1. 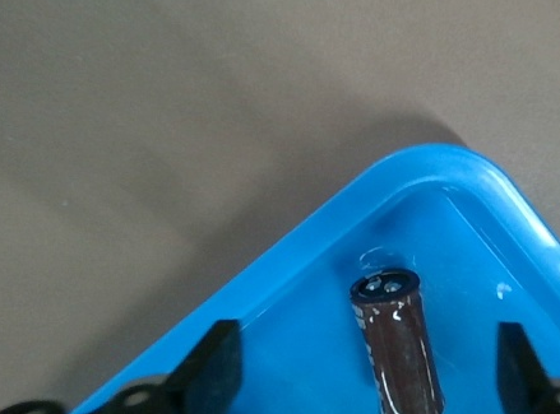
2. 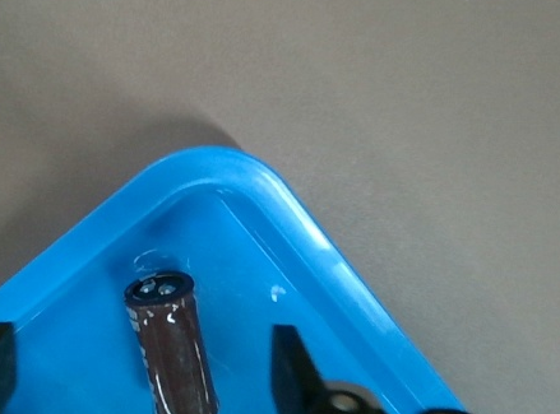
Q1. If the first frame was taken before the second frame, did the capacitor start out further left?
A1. No

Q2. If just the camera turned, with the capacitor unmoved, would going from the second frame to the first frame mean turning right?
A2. No

